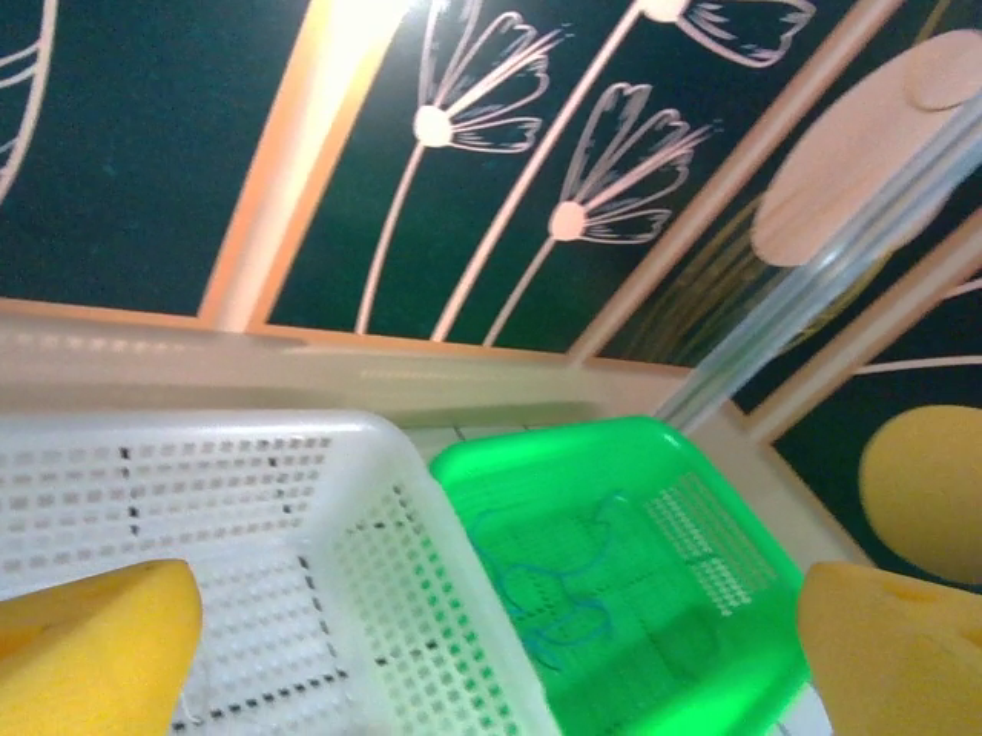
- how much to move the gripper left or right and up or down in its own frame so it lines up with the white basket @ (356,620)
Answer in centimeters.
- left: 9 cm; down: 25 cm
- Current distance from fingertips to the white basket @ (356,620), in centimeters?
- 34 cm
